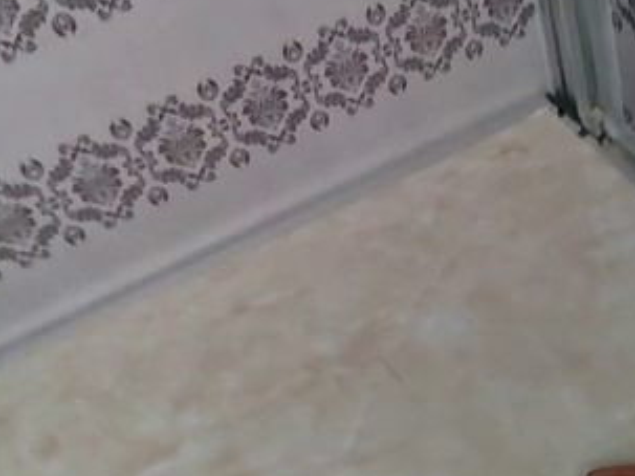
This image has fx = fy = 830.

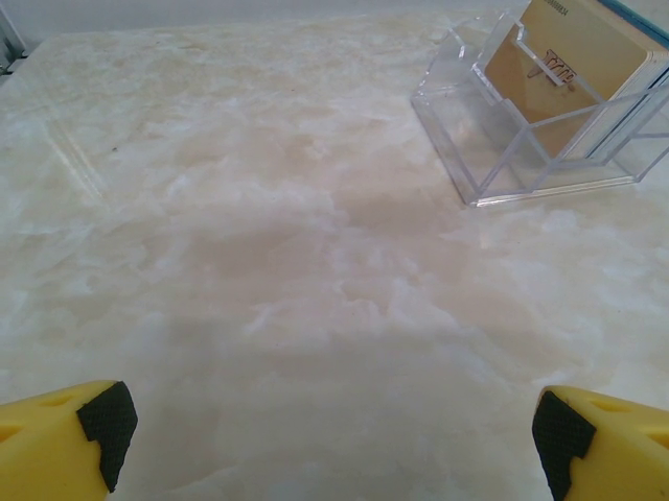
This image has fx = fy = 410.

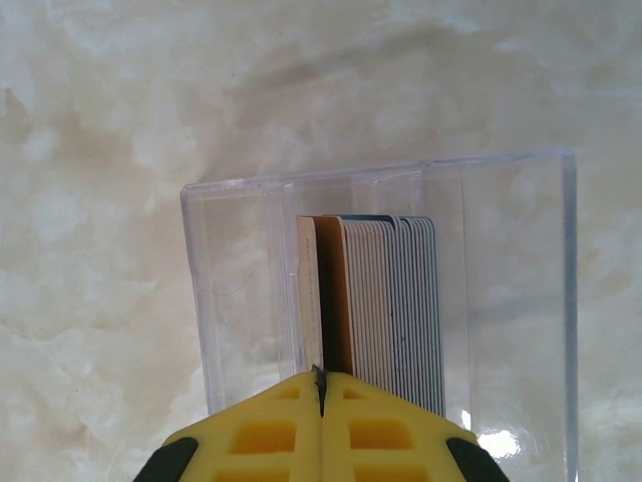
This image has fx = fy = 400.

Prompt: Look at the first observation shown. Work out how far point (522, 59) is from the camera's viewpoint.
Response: 58.1 cm

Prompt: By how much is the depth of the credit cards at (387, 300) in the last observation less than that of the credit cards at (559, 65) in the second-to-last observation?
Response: 10.7 cm

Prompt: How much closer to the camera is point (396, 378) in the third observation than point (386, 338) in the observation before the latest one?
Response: 7.6 cm

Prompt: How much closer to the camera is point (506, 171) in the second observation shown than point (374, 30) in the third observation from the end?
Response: 30.4 cm

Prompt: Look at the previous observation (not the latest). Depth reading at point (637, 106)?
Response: 18.1 cm

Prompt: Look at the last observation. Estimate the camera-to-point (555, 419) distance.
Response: 15.7 cm

